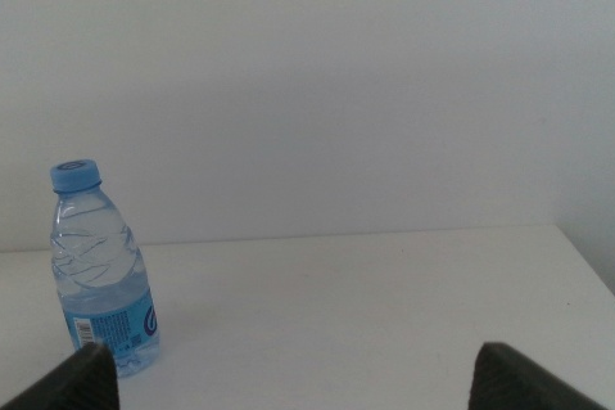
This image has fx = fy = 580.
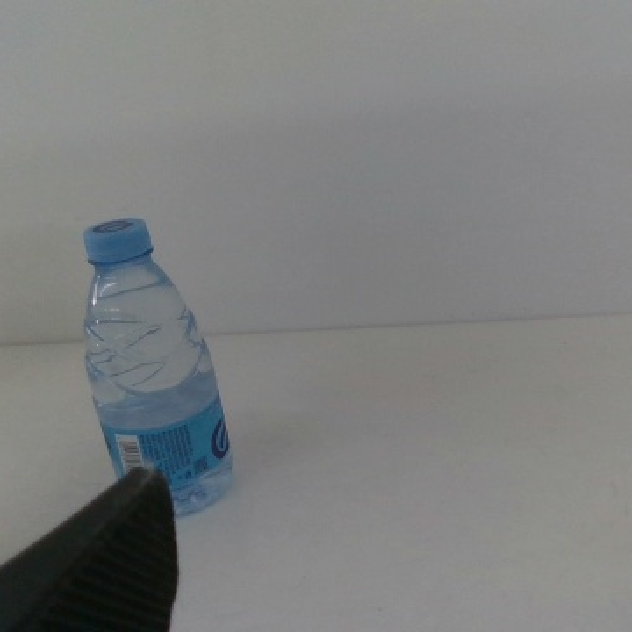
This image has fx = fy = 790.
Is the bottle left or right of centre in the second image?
Left
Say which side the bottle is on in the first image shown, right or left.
Left
